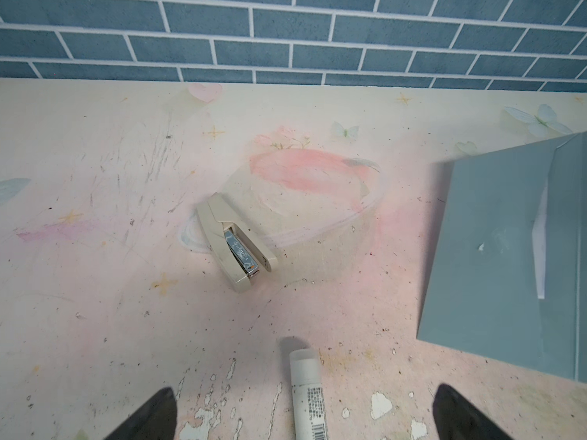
**Question:** Is the distance from the camera to the spot at pixel (161, 113) smaller than the distance from the camera to the spot at pixel (4, 293)?
**Answer:** No.

**Question:** What's farther from the viewpoint: the spot at pixel (342, 291) or the spot at pixel (520, 4)? Use a full sentence.
**Answer:** Of the spot at pixel (342, 291) and the spot at pixel (520, 4), the one with the larger depth is the spot at pixel (520, 4).

**Question:** Give the depth of the spot at pixel (44, 24) relative to the camera. Use cm. Use a full sentence.
**Answer:** The photo places the spot at pixel (44, 24) at a depth of 41.6 cm.

**Question:** Which is nearer to the camera, would you say: the spot at pixel (122, 412) or the spot at pixel (328, 115)? Use a full sentence.
**Answer:** The spot at pixel (122, 412) and the spot at pixel (328, 115) differ in depth, and the closer of them is the spot at pixel (122, 412).

**Question:** Can you estimate how far the spot at pixel (328, 115) is from the spot at pixel (520, 4) in cm? Use a full sentence.
**Answer:** The distance of the spot at pixel (520, 4) from the spot at pixel (328, 115) is about 35.0 cm.

**Question:** Estimate the true distance between the spot at pixel (161, 113) and the spot at pixel (4, 293). Use cm. Use a full sentence.
**Answer:** The 3D distance between the spot at pixel (161, 113) and the spot at pixel (4, 293) comes to 27.4 cm.

**Question:** What distance separates the spot at pixel (122, 412) from the spot at pixel (44, 24) in cm? Use a full sentence.
**Answer:** As the crow flies, the spot at pixel (122, 412) to the spot at pixel (44, 24) is 50.4 cm.

